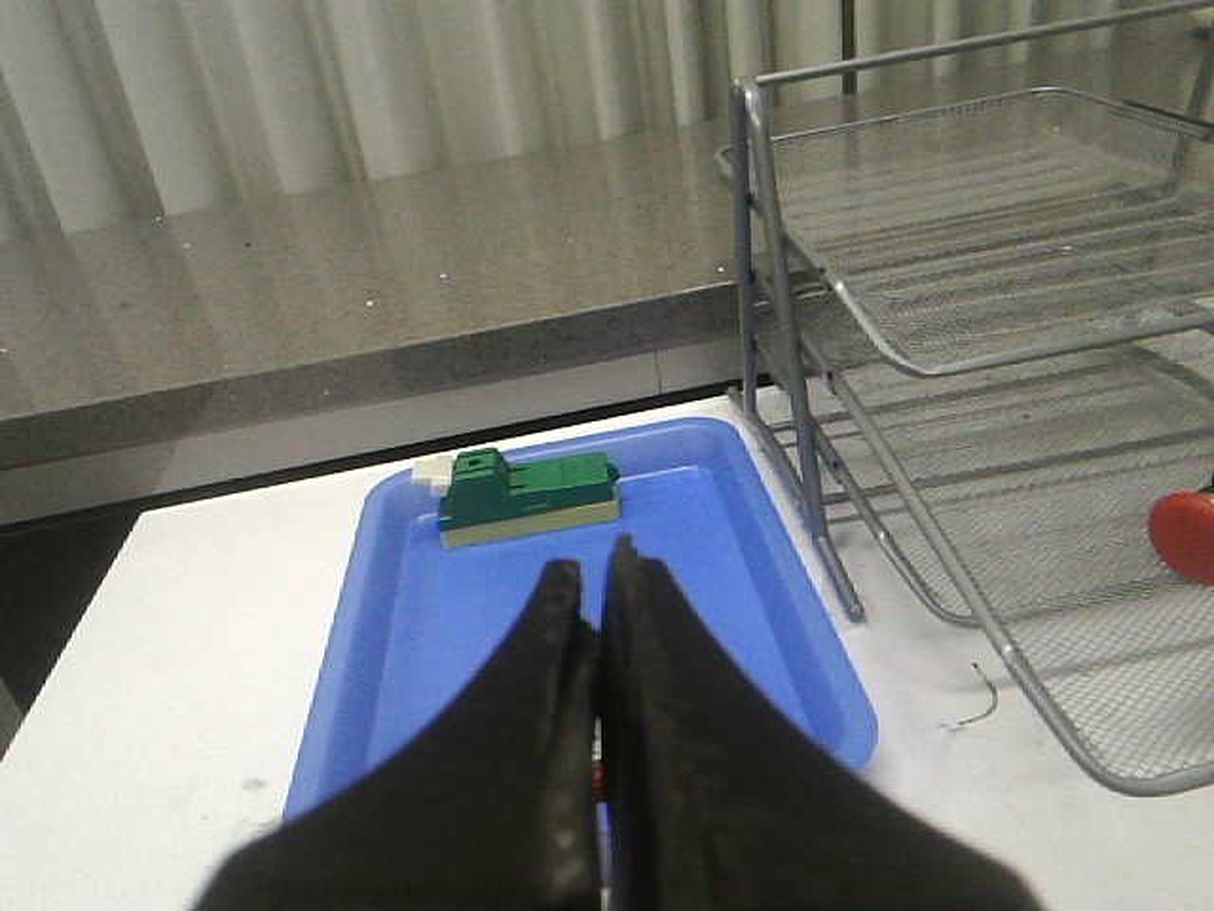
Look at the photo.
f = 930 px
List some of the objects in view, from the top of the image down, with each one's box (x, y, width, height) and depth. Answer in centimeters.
metal wire rack: [719, 2, 495, 793]; 44.4 cm
blue tray: [286, 418, 590, 400]; 55.7 cm
green plastic block: [438, 448, 182, 99]; 60.2 cm

